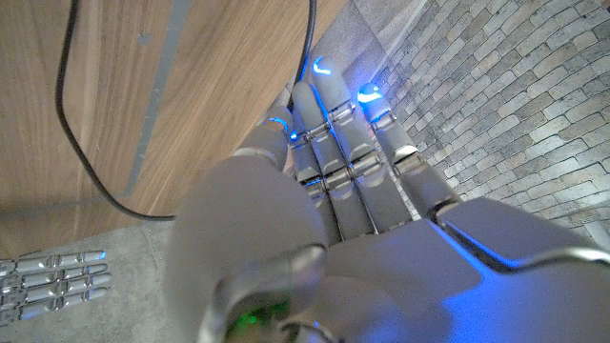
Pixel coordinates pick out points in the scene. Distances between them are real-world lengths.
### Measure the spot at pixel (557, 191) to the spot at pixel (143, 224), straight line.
104.0 centimeters

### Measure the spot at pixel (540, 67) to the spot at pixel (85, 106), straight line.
66.8 centimeters

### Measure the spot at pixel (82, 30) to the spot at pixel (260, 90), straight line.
29.0 centimeters

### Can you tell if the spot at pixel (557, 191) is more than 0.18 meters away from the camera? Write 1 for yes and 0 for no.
1

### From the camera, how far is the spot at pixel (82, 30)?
23.8 centimeters

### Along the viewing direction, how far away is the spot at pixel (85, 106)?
30.7 centimeters

